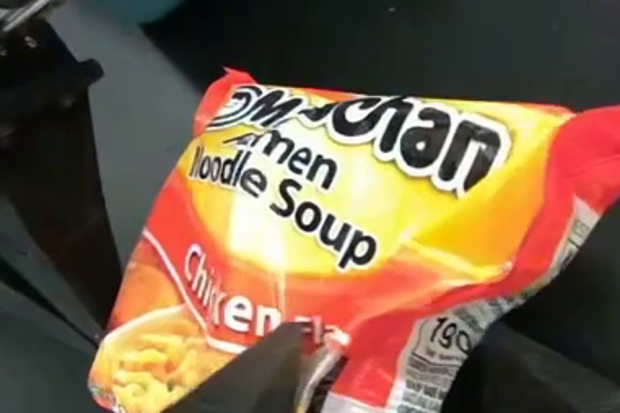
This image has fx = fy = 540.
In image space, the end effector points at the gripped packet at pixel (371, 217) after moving up.
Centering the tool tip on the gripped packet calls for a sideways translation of 0.3 in to the left.
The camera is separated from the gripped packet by 3.9 in.
